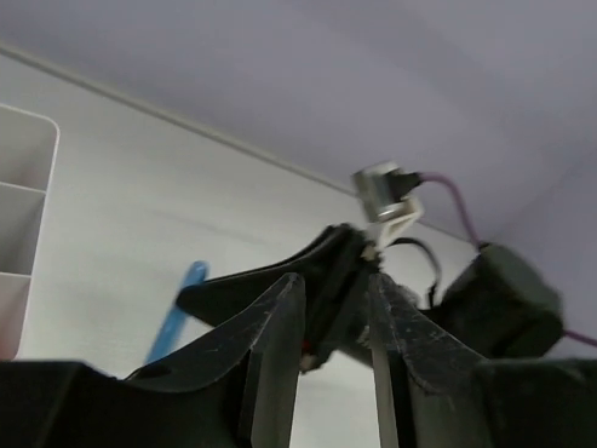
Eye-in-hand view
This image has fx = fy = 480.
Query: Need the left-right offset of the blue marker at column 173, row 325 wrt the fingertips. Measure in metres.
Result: 0.110m left.
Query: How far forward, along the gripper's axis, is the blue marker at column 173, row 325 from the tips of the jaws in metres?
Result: 0.063m.
